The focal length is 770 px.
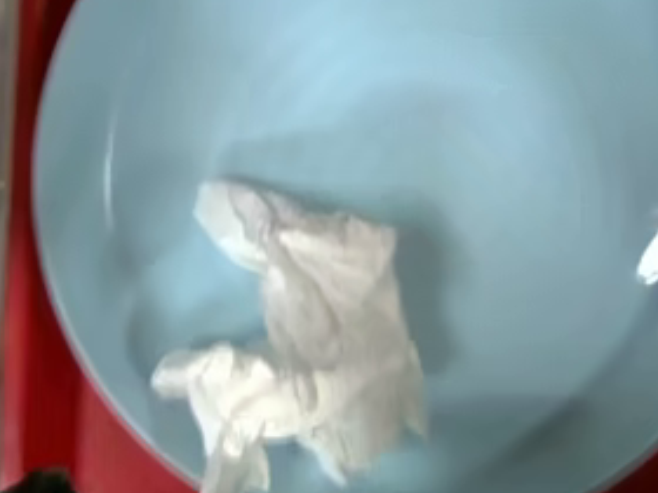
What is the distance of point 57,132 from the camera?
0.173m

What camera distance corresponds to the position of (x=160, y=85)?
7.25 inches

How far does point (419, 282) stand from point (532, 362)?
0.135 ft

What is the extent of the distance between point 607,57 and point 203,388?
0.436 ft

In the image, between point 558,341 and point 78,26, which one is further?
point 558,341

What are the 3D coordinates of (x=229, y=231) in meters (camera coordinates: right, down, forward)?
(-0.024, -0.004, 0.191)

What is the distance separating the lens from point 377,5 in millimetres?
188

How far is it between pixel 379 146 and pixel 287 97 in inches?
1.03

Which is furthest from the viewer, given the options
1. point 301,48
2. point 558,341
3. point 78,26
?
point 558,341

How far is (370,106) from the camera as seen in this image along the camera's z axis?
19.3 centimetres

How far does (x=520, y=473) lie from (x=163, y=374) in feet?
0.331

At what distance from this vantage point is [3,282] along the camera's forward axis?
0.190 meters

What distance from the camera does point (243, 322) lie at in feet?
0.668

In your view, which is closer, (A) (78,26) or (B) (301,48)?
(A) (78,26)

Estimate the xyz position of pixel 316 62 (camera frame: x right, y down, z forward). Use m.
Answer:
(-0.003, -0.045, 0.190)

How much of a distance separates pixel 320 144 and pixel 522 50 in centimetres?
5.7

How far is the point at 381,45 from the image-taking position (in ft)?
0.623

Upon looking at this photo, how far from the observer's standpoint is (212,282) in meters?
0.200

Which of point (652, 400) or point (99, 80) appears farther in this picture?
point (652, 400)

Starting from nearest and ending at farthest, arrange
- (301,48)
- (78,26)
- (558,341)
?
(78,26) < (301,48) < (558,341)

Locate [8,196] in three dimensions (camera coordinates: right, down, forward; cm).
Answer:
(-7.3, -1.2, 18.5)

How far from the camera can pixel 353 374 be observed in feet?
0.626
